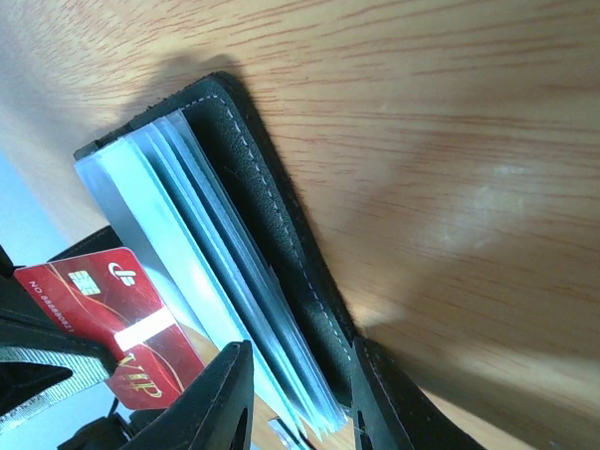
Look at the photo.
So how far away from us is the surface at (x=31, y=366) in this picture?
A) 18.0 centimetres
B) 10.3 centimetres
A
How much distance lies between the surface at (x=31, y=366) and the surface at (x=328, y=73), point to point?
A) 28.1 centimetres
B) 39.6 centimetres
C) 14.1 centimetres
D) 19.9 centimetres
D
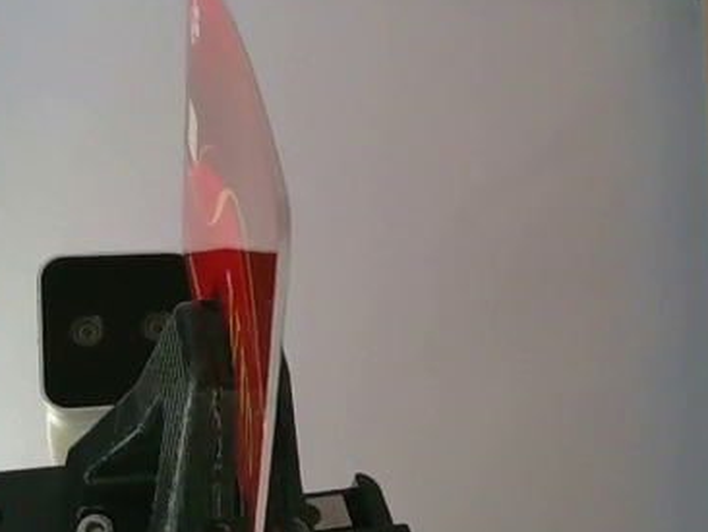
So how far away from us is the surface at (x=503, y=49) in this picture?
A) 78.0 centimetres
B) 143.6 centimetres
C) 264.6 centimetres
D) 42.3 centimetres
A
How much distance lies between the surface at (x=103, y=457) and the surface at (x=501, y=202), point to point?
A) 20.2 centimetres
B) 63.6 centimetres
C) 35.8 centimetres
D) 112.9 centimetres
B
